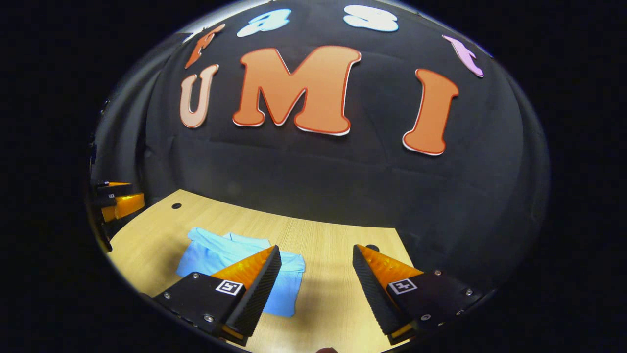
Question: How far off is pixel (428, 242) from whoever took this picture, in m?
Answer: ~0.464 metres

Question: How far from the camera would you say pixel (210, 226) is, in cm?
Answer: ~43.2 centimetres

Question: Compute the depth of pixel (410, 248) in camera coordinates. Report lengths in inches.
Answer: ~20.3 inches

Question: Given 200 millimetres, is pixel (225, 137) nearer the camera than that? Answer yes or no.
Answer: no

